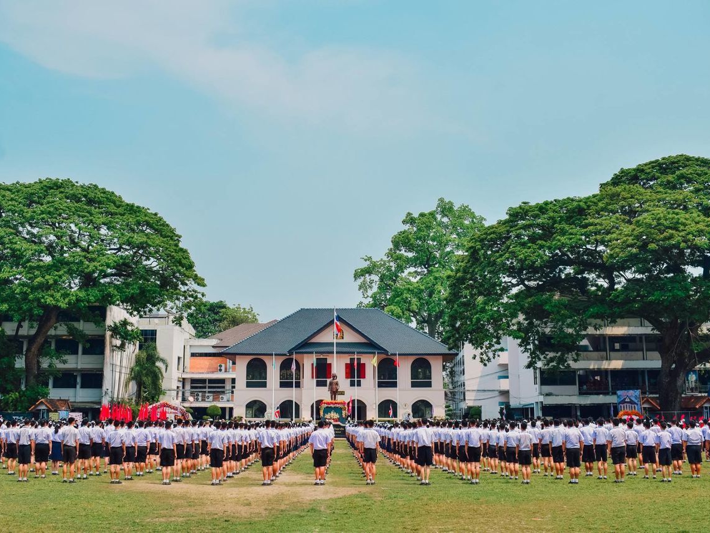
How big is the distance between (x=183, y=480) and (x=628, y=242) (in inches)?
937

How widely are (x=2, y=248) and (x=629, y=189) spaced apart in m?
33.6

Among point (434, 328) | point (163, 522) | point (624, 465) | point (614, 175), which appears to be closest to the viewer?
point (163, 522)

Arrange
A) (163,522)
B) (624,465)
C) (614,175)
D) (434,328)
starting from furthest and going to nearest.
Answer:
(434,328) > (614,175) > (624,465) > (163,522)

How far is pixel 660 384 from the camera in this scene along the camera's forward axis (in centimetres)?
3970

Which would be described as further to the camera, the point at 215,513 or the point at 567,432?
the point at 567,432

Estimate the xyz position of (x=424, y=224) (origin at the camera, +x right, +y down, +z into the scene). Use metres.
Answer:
(5.49, -3.31, 60.54)

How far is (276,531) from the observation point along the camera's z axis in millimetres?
11687

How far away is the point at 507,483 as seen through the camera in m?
19.0

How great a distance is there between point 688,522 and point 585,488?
17.1ft

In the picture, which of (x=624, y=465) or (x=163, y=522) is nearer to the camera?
(x=163, y=522)

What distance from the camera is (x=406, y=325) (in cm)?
5556

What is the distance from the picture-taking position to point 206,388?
63152 mm

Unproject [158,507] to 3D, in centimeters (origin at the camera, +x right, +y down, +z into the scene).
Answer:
(-372, 454, 1433)

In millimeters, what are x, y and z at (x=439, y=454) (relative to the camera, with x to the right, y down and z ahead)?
(2706, 5993, 24377)

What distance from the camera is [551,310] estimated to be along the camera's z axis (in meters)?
38.1

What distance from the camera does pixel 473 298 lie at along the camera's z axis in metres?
42.0

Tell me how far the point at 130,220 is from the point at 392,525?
3482 cm

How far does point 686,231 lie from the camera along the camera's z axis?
3430 cm

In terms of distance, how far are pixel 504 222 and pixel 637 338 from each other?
15.9m

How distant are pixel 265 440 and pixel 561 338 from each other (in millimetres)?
23095

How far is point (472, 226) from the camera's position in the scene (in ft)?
203

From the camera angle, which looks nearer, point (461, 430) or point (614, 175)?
point (461, 430)
